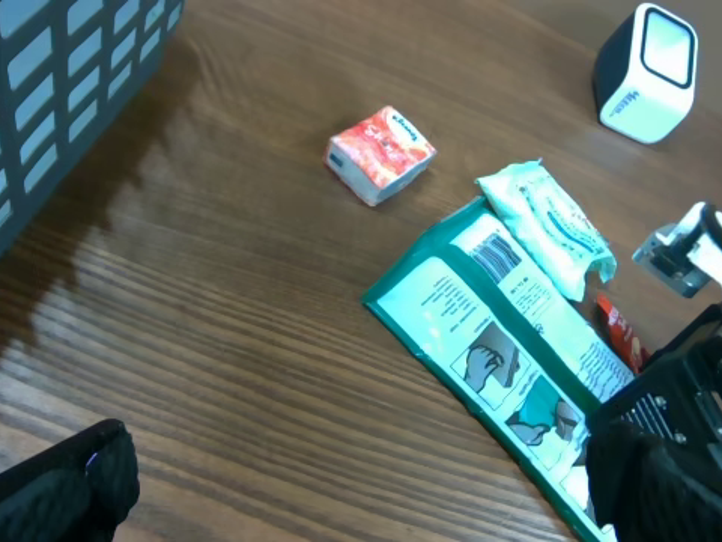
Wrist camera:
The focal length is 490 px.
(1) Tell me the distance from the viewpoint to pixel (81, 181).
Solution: 11.5 in.
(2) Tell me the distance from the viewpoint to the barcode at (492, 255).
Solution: 14.0 in.
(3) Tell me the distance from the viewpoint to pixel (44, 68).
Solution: 8.0 in.
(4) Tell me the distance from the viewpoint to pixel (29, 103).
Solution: 8.0 in.
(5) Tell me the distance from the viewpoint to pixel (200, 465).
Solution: 9.6 in.
